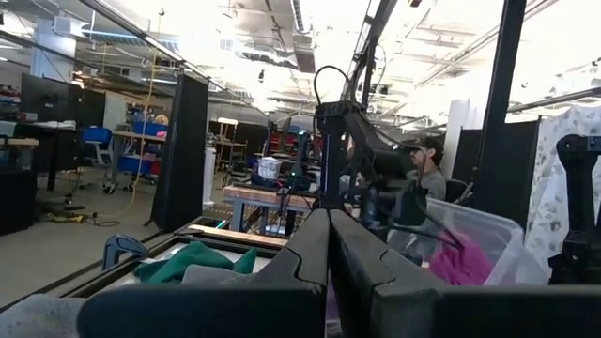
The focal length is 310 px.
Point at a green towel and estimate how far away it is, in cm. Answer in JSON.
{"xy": [160, 272], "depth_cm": 52.5}
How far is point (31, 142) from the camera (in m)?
3.442
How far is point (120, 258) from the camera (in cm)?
67.1
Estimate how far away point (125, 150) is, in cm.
524.5
